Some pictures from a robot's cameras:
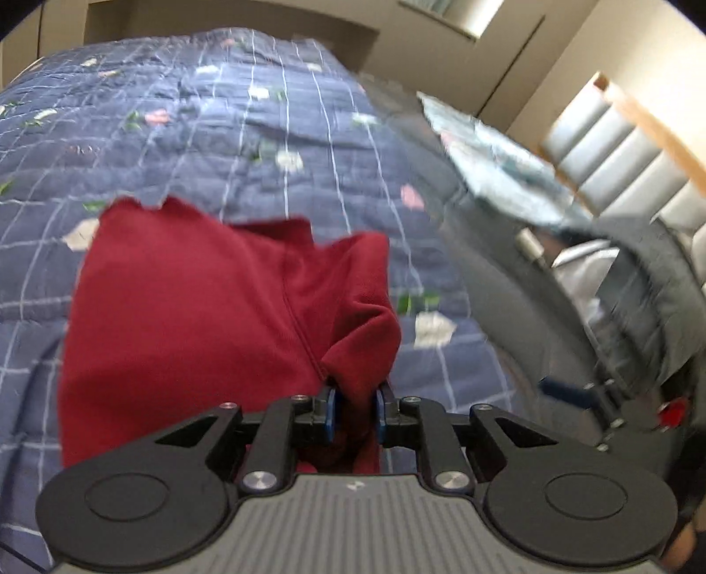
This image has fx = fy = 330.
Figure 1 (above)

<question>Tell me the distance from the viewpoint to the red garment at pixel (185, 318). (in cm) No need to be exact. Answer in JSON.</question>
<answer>{"result_cm": 18}</answer>
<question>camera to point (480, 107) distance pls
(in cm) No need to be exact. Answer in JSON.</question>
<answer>{"result_cm": 155}</answer>
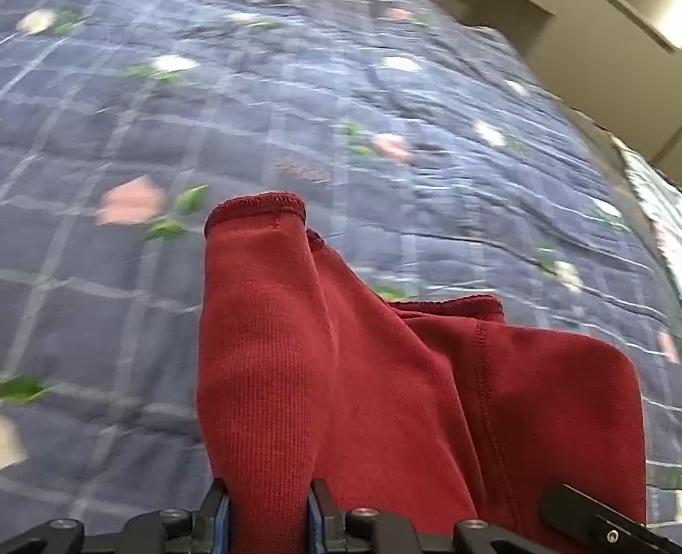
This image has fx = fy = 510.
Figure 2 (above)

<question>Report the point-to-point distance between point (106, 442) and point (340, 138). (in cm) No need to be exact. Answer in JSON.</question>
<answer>{"result_cm": 38}</answer>
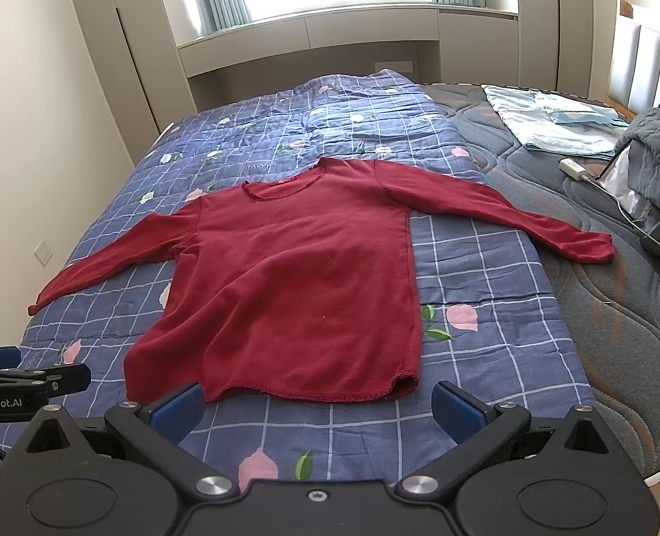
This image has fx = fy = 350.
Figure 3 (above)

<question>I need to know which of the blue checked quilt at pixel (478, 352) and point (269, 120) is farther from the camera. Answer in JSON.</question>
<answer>{"result": "point (269, 120)"}</answer>
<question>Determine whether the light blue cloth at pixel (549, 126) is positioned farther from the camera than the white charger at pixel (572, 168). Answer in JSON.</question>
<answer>{"result": true}</answer>
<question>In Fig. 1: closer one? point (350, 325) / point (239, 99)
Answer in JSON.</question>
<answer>{"result": "point (350, 325)"}</answer>
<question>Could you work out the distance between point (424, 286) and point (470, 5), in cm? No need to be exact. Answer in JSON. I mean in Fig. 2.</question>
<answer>{"result_cm": 193}</answer>
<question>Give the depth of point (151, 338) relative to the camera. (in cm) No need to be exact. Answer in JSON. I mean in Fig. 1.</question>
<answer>{"result_cm": 17}</answer>
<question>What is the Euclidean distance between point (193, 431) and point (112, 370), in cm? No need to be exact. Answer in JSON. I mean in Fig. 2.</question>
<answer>{"result_cm": 6}</answer>
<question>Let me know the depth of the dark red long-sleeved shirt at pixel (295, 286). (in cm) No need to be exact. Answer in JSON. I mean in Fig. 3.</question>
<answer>{"result_cm": 48}</answer>
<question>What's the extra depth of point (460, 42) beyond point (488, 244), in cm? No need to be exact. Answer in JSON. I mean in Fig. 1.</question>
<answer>{"result_cm": 64}</answer>
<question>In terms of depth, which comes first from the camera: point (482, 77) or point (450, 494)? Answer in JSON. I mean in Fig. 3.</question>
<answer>{"result": "point (450, 494)"}</answer>
